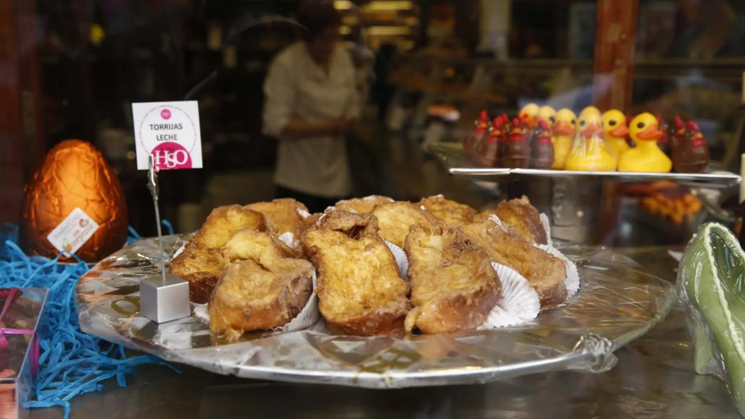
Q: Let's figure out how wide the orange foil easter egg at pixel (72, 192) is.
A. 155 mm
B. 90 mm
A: B
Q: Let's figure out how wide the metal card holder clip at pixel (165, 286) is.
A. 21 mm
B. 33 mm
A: B
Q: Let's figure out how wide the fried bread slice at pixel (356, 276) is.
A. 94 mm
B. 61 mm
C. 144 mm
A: B
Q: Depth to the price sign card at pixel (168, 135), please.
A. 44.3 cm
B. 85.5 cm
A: B
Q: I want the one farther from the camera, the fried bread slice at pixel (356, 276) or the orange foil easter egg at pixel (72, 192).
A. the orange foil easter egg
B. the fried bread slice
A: A
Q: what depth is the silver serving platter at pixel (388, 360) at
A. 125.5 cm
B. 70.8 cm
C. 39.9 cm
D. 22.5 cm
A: B
